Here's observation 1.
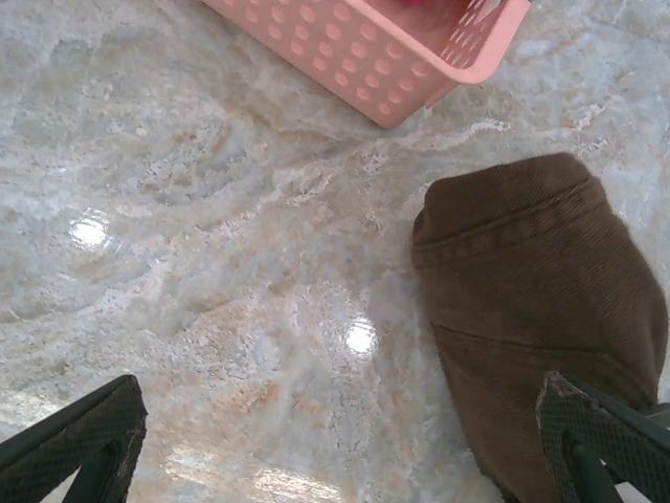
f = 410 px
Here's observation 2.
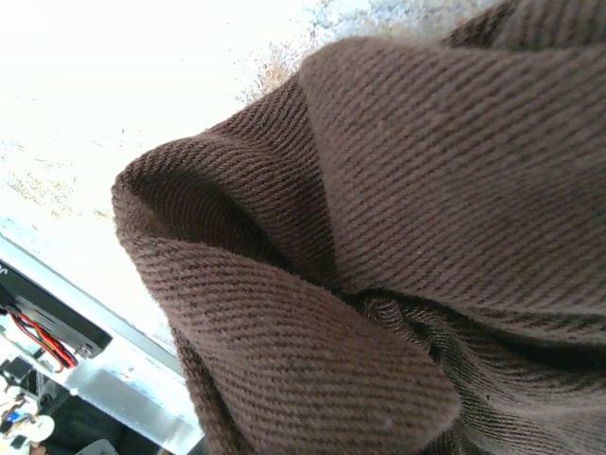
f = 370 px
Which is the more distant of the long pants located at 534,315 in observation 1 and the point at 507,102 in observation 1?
The point at 507,102 in observation 1.
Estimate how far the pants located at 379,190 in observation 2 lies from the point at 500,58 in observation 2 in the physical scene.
About 2.2 cm.
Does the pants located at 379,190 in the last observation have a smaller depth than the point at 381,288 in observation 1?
Yes.
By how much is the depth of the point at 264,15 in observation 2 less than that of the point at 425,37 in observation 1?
21.9 cm.
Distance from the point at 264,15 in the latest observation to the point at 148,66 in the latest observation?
About 3.1 cm.
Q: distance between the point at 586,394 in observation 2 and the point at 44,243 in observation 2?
About 21.2 cm.
